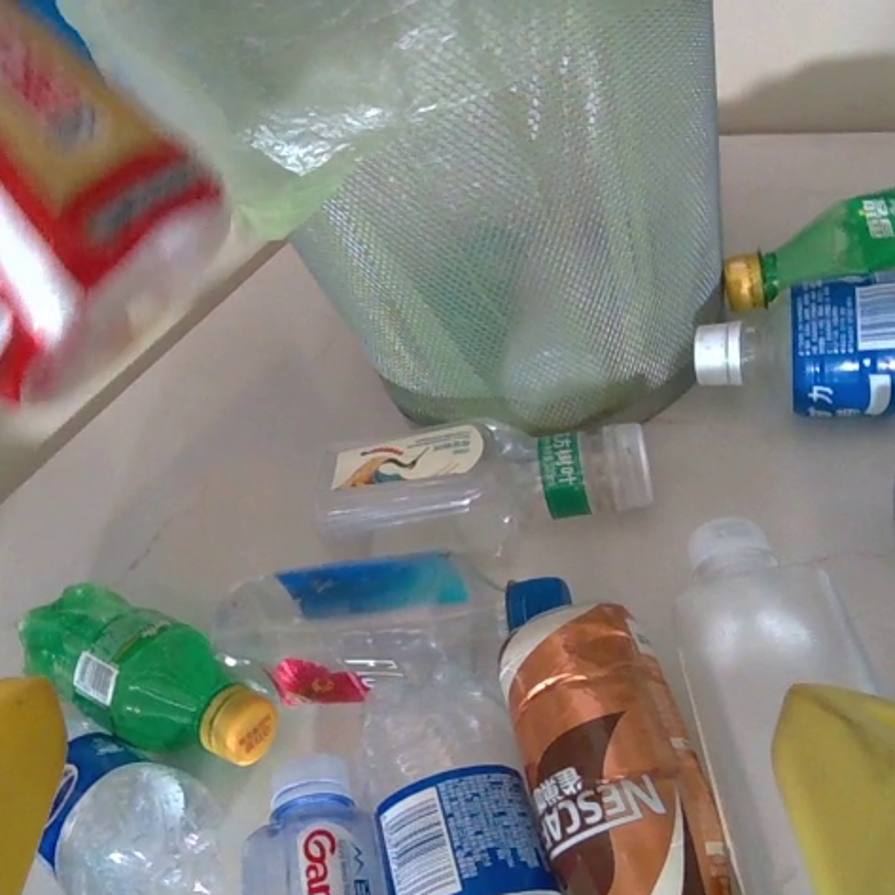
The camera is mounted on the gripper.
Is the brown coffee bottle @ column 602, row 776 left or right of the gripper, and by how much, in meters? 0.058 m right.
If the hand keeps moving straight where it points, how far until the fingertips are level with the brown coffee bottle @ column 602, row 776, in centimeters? 9.2 cm.
